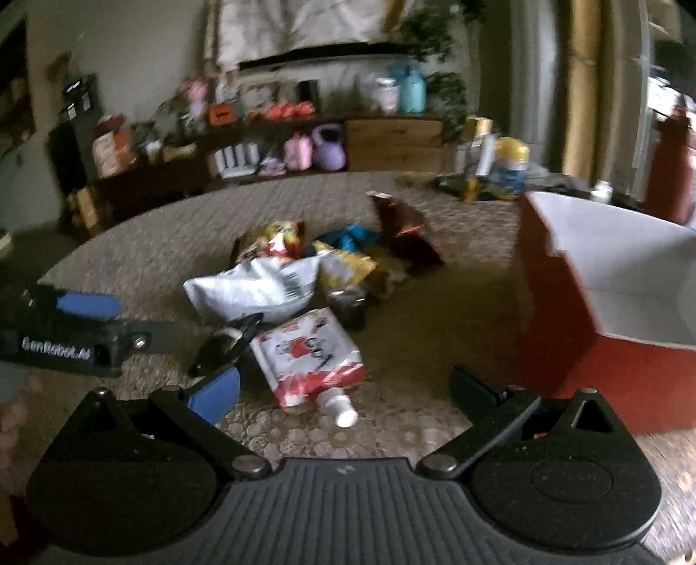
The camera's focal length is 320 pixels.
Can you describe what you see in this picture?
A black gripper reaches over a round, patterned table holding a pile of packets and pouches, with an open box on the right and a cluttered sideboard in the background.
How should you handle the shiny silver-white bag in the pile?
Grip it gently by an edge so that it doesn't tear or get crushed.
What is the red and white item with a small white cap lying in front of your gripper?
A spouted pouch.
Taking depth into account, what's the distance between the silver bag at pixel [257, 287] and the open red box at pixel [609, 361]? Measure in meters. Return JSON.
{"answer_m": 0.28}
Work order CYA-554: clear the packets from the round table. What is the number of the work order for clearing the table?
The work order number is CYA-554.
